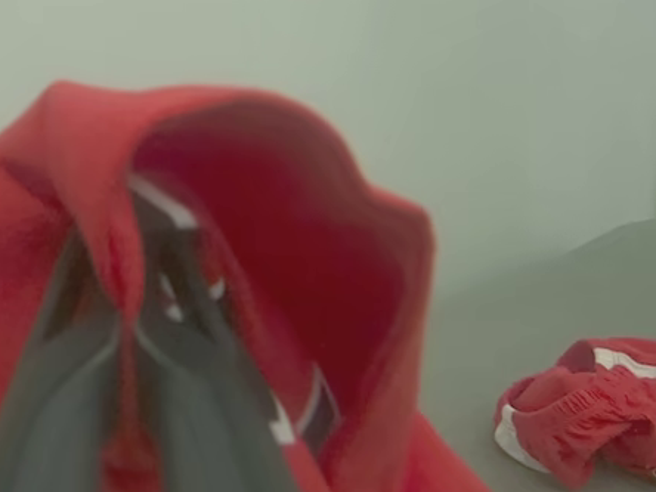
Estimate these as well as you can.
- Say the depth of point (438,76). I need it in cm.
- 101.6 cm.
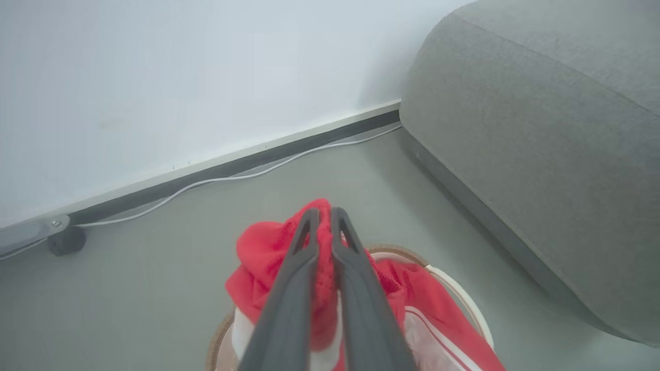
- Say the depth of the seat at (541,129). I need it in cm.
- 30.8 cm.
